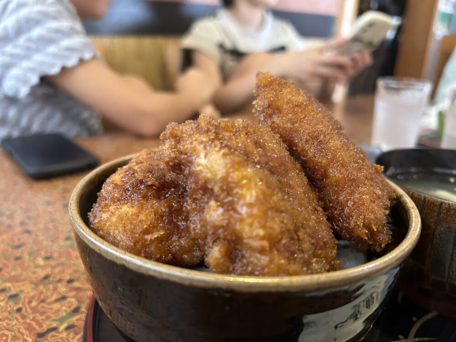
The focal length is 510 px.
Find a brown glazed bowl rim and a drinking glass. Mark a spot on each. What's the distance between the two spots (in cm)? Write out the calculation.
Brown glazed bowl rim: pixel (241, 280), depth ≈ 24.1 cm
Drinking glass: pixel (399, 111), depth ≈ 60.5 cm
Gap in the image plane ≈ 23.0 cm
Depth gap = 60.5 − 24.1 = 36.4 cm
Distance = √(gap in the image plane² + depth gap²) = √(23.0² + 36.4²) = 43.1 cm
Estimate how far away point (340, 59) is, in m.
0.767
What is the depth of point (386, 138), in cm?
62.0
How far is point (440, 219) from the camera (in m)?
0.306
